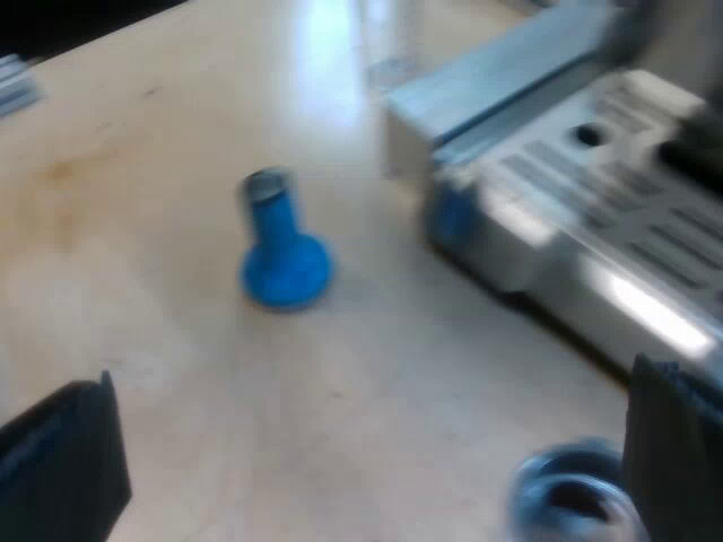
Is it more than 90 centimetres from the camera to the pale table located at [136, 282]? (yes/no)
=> no
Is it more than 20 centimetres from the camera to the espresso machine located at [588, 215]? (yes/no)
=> yes
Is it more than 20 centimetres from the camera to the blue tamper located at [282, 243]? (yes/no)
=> yes
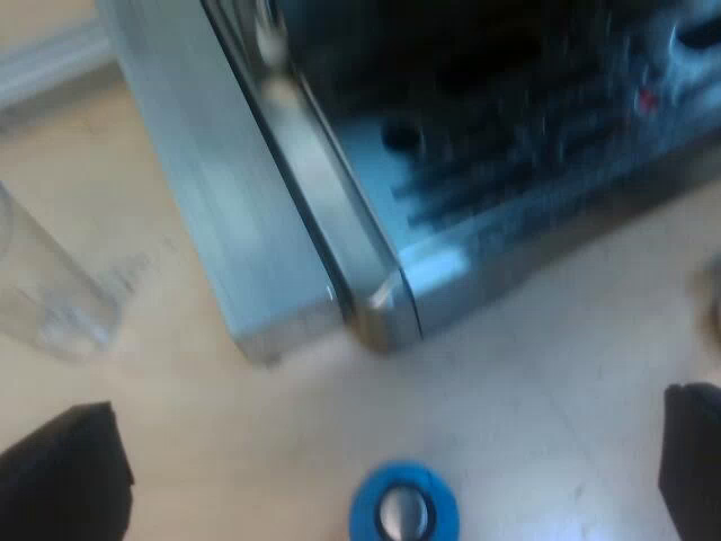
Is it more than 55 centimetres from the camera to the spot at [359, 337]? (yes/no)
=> no
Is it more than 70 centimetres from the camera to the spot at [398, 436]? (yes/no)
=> no
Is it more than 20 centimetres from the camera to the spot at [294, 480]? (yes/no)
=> yes
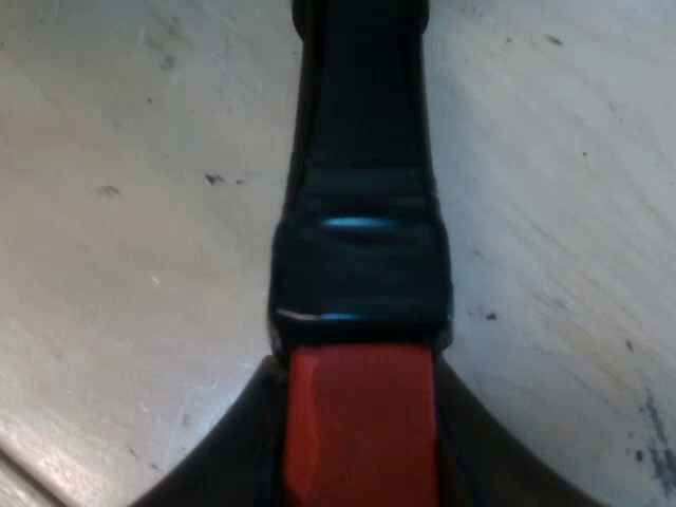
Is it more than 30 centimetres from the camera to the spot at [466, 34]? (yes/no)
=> no
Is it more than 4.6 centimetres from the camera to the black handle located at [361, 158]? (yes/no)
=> yes
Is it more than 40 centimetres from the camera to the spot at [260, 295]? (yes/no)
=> no
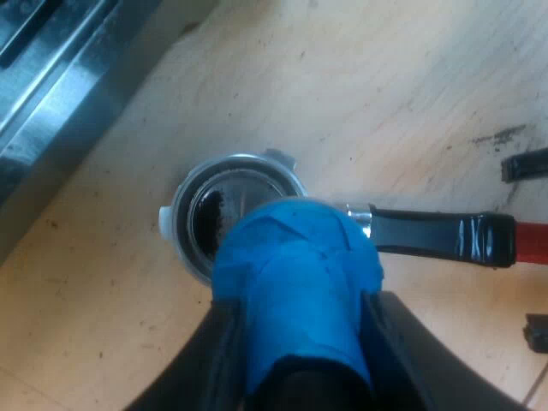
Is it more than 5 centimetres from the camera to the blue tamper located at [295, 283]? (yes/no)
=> yes
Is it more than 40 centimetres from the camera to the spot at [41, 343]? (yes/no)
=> no
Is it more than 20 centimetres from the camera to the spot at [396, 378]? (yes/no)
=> no
